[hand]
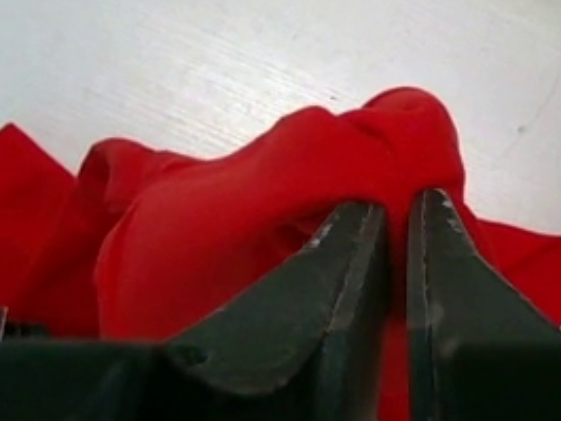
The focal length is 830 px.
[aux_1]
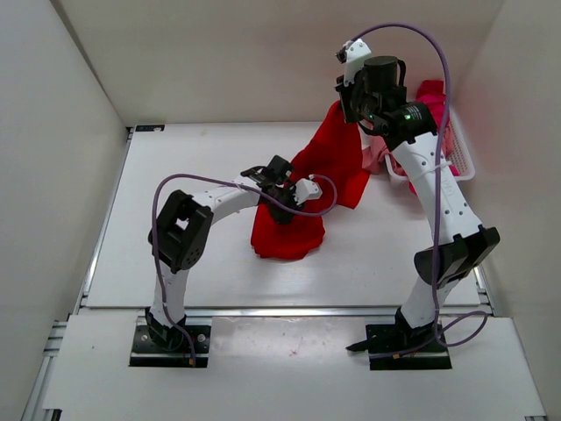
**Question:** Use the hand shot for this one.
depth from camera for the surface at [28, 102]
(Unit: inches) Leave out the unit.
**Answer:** 19.9

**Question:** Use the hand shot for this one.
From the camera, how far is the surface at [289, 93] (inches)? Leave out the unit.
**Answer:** 19.5

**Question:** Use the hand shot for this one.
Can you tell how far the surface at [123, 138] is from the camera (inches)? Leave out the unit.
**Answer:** 18.0

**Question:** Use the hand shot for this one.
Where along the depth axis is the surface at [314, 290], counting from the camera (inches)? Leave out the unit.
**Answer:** 3.8

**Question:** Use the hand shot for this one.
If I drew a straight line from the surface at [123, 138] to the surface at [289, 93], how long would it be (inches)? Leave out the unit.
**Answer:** 3.9

